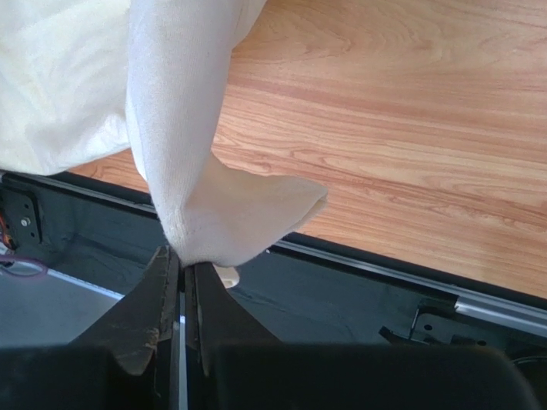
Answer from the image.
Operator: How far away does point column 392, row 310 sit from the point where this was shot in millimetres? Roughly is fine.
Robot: 454mm
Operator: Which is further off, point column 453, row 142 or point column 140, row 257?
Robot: point column 140, row 257
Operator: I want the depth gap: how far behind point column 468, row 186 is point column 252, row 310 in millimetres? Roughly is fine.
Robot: 123mm
